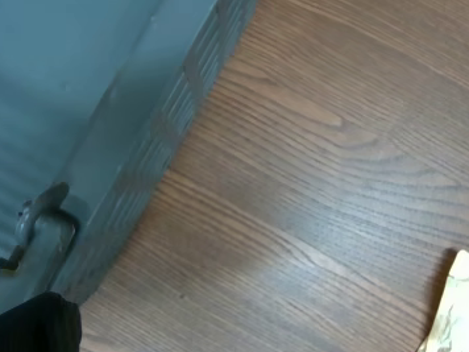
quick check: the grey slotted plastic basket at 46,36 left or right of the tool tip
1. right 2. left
2
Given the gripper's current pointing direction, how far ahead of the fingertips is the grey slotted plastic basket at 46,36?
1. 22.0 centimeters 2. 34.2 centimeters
2
